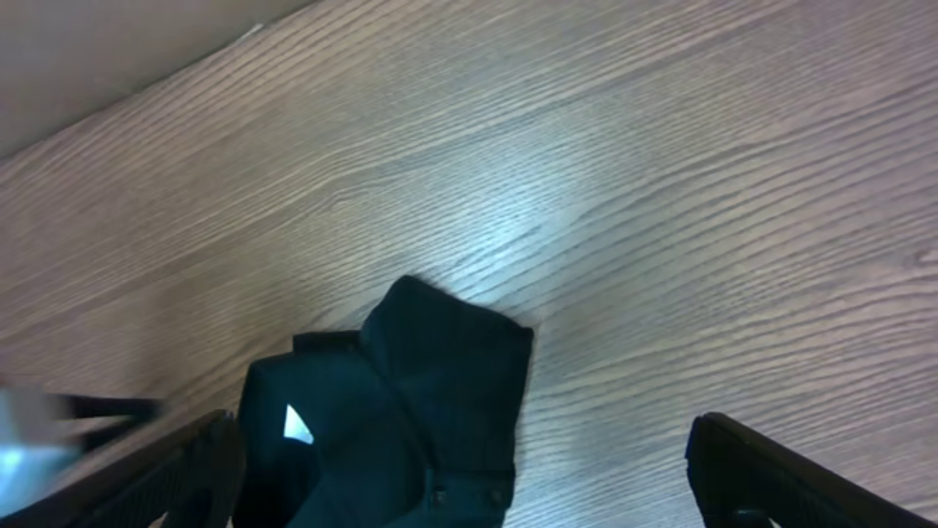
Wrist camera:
Q1. Robot, how far are your fingertips from the dark cloth seen at <402, 389> in mm? Leave out the unit.
A1. 253

